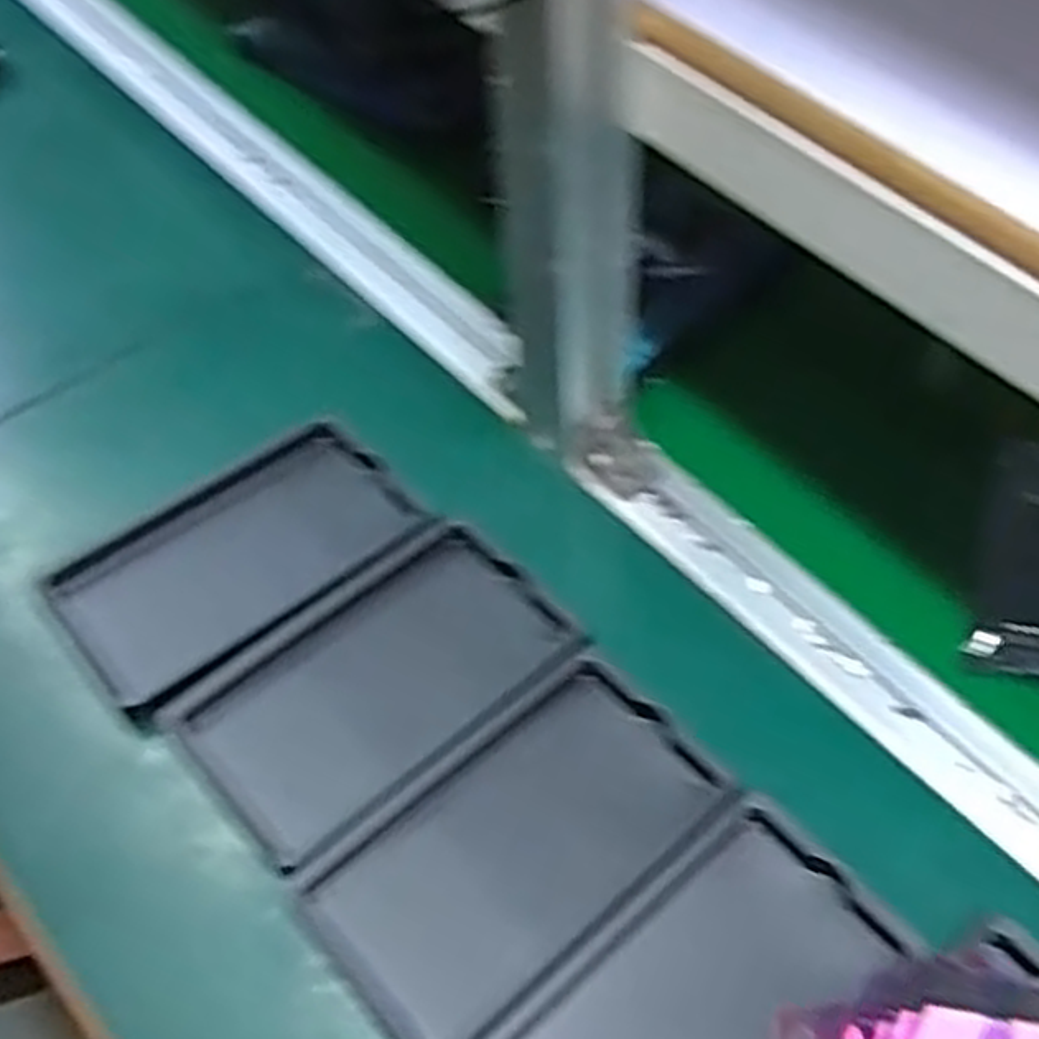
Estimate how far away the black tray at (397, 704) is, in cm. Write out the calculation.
Edges: (231, 806), (516, 577)
Real size ~ 15.6 cm
Apparent size = sqrt((516 - 231)**2 + (806 - 577)**2) = 366 px
Focal length ~ 1200 px
Depth = focal length * real size / apparent size = 1200 * 15.6 / 366 = 51.1 cm
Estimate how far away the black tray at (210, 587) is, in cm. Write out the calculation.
Edges: (85, 660), (374, 461)
Real size ~ 16.2 cm
Apparent size = sqrt((374 - 85)**2 + (660 - 461)**2) = 351 px
Depth = focal length * real size / apparent size = 1200 * 16.2 / 351 = 55.4 cm
